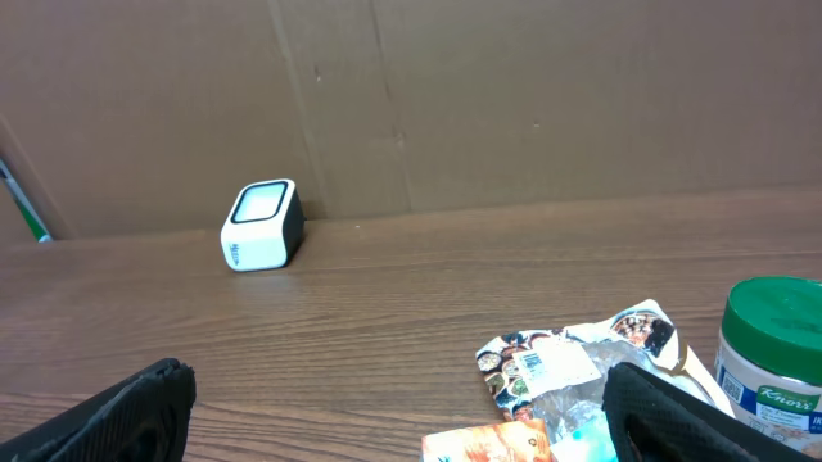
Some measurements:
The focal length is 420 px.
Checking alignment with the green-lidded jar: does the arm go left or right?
The answer is right.
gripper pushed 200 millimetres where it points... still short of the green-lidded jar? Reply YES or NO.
NO.
